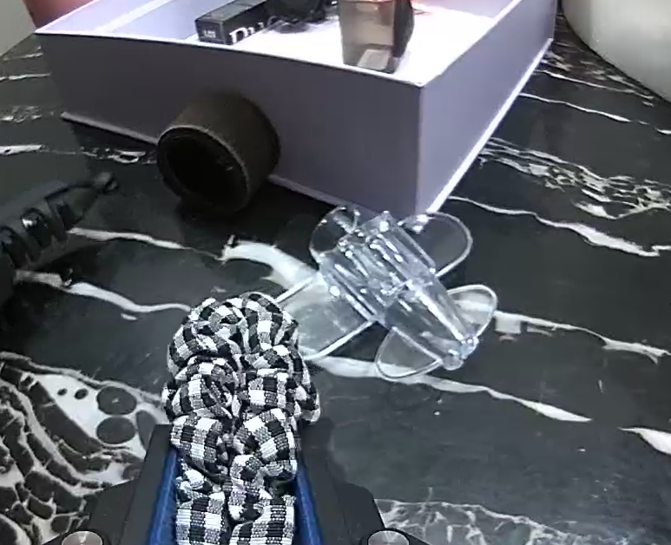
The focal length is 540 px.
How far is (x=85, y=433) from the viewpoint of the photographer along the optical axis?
0.460 ft

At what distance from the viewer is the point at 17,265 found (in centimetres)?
17.2

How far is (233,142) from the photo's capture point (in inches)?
7.05

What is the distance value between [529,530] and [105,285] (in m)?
0.16

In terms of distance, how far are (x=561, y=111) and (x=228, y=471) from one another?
0.24 metres

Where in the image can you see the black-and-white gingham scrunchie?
(238,420)

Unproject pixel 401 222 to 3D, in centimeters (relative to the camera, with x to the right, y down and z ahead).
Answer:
(2.4, -1.8, 18.9)

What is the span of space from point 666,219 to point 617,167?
3.5 cm

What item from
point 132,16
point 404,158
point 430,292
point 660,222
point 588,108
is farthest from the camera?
point 132,16

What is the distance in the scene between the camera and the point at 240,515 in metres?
0.09

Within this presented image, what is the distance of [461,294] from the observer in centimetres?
17.1

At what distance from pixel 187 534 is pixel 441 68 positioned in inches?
5.75

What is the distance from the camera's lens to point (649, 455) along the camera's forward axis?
128 millimetres

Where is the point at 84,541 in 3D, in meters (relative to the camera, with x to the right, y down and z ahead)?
(-0.038, 0.043, 0.069)

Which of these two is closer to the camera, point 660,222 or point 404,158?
point 404,158

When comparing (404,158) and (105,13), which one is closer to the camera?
(404,158)

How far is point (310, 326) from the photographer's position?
165 mm

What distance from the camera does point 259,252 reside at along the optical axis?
0.622ft
